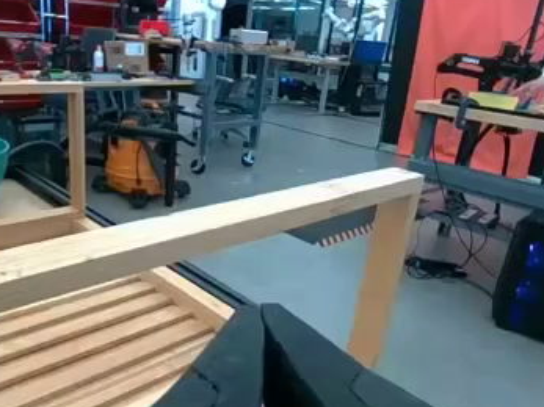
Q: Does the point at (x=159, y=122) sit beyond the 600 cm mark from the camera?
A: No.
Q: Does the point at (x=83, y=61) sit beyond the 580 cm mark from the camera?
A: No.
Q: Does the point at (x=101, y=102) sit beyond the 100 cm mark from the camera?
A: Yes.
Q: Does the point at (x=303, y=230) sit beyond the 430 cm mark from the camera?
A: No.
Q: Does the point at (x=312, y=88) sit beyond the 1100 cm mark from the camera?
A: No.
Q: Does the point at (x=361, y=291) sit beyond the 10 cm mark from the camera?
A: Yes.
